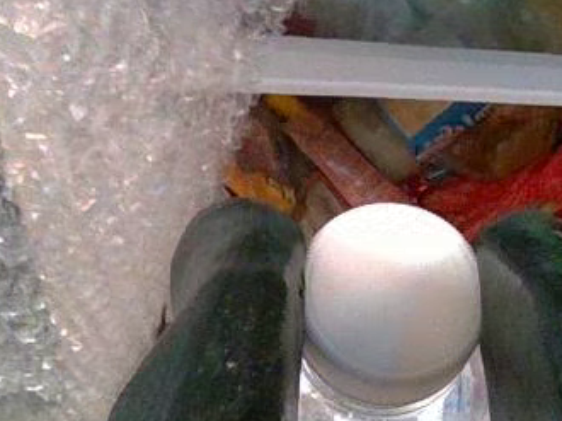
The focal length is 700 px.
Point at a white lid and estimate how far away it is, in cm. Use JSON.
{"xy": [392, 294], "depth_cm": 9.0}
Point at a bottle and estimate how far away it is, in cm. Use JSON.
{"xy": [423, 305], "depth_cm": 9.1}
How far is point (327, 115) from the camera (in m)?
0.512
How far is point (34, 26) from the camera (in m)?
0.132
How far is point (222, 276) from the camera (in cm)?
7.9
